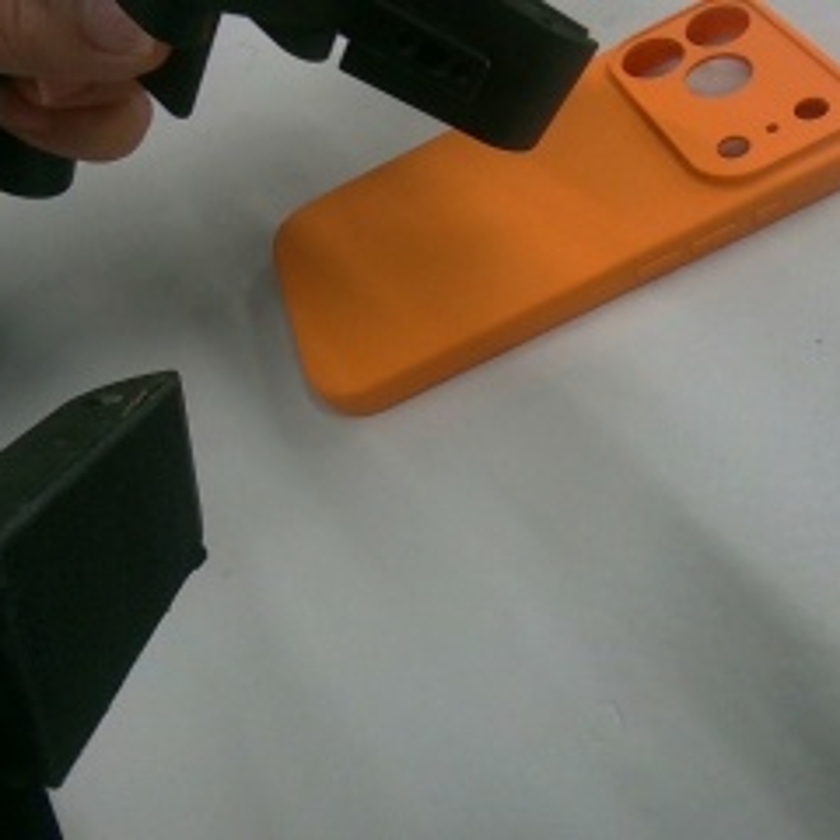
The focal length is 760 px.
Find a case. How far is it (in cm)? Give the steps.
Position in the image: (561, 218)
Edges: (294, 333), (836, 62)
Size in the image = sqrt((836 - 294)^2 + (333 - 62)^2) = 606 px
Actual size ≈ 14.9 cm
Distance = focal length * actual size / size in the image = 760 * 14.9 / 606 = 18.7 cm
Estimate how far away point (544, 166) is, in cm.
19.9
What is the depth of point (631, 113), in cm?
19.9
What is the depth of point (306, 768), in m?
0.15
